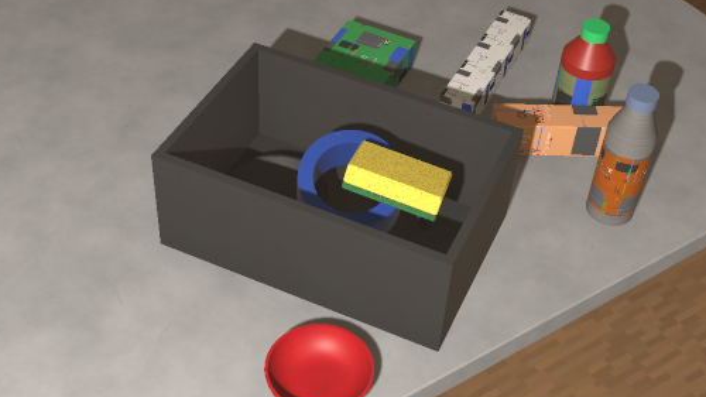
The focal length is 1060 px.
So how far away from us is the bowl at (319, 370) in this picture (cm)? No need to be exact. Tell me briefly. Approximately 97 cm.
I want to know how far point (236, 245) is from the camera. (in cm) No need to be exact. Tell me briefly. Roughly 102 cm from the viewpoint.
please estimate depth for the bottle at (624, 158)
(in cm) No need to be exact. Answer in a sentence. Its depth is about 105 cm.
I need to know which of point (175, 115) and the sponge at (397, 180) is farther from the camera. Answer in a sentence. Point (175, 115) is deeper.
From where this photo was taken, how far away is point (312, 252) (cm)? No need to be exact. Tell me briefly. Roughly 98 cm from the viewpoint.
